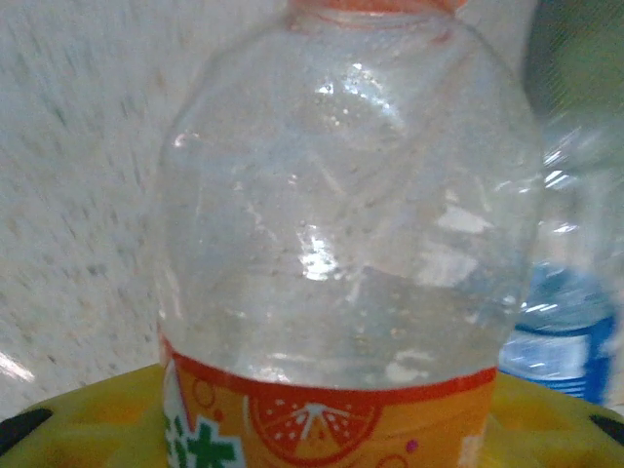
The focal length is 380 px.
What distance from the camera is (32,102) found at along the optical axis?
0.447ft

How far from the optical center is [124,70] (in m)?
0.14

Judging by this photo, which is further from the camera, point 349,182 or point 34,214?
point 349,182

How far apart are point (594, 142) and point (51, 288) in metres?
0.24

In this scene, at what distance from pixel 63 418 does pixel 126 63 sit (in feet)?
0.43

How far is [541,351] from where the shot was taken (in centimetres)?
14.0

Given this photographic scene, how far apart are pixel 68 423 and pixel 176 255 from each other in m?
0.09

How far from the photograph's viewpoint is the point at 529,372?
142 millimetres

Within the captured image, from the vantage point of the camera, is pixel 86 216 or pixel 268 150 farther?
pixel 268 150

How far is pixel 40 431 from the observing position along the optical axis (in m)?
0.06

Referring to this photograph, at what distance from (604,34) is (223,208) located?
0.597 feet

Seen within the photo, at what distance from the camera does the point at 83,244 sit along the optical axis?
14.2 cm

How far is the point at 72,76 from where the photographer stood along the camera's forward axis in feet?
0.46

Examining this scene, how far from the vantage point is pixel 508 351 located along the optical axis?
0.14 meters

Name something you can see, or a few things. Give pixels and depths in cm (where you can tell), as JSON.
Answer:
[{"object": "clear plastic bottle", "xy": [341, 224]}, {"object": "blue-labelled bottle", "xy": [566, 331], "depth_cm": 13.8}]

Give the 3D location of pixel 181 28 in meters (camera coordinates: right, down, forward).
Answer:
(-0.052, -0.082, 0.151)

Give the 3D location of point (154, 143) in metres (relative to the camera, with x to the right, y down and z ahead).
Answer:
(-0.062, -0.035, 0.149)
